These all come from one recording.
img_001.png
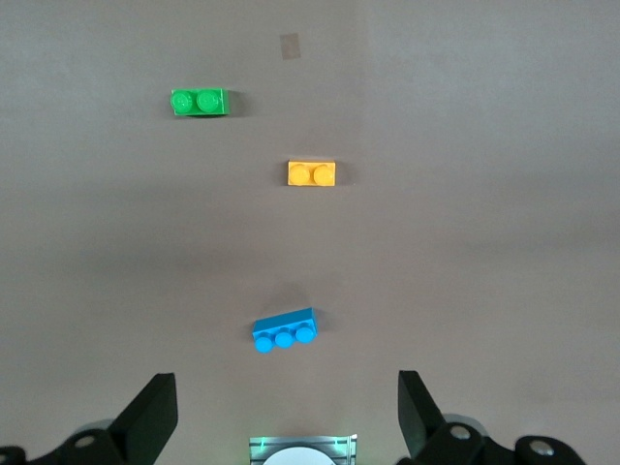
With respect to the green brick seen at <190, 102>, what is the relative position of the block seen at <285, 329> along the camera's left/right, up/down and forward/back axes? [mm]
right: 106 mm / down: 302 mm / forward: 115 mm
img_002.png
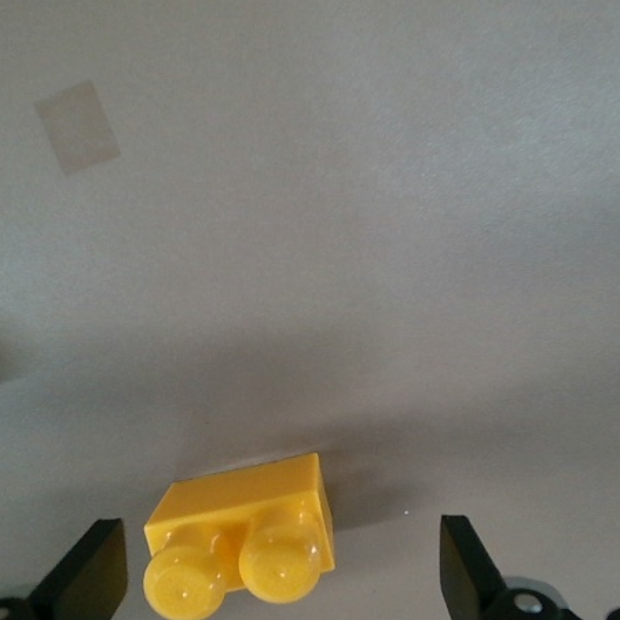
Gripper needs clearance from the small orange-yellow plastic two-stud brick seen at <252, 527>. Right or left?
right
